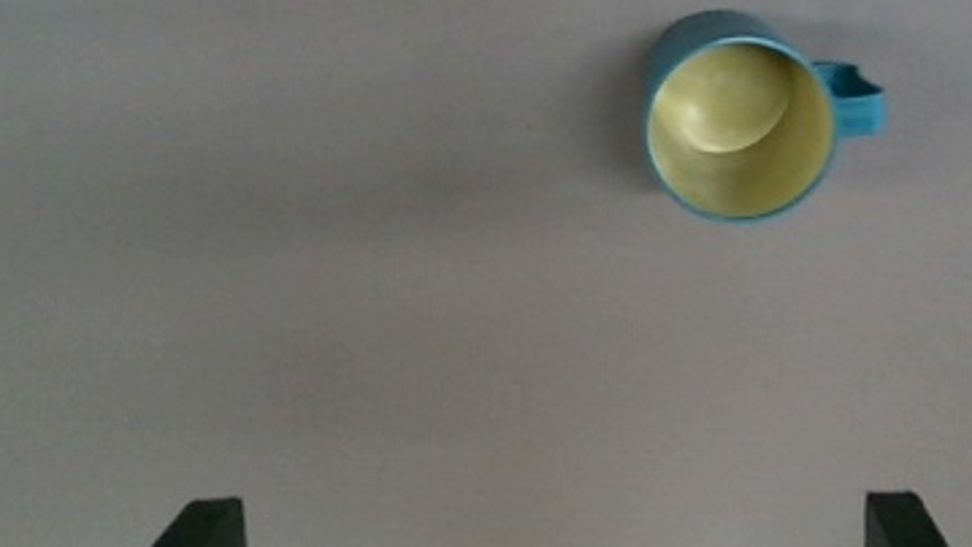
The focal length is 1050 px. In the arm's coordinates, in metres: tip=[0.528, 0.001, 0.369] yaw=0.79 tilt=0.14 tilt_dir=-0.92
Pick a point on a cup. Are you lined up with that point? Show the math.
Cup: pixel (748, 117)
Going straight down, the gripper lands at: (610, 60)
Offset right in the image ≈ 0.069 m
Offset up in the image ≈ -0.030 m
Image right, in the arm's axes = (cos(yaw), sin(yaw)) = (cos(0.79), sin(0.79)) = (0.704, 0.710)
Image up, in the arm's axes = (-sin(yaw), cos(yaw)) = (-0.710, 0.704)
Move = offset right × image right + offset up × image up = 0.069 × (0.704, 0.710) + (-0.030) × (-0.710, 0.704) = (0.070, 0.028) m
Goal = tip + move = (0.528, 0.001) + (0.070, 0.028) = (0.598, 0.029) m
Distance to move = √(0.070² + 0.028²) = 0.075 m
Lined up (within 0.02 m)? 0.075 ≥ 0.02, so no
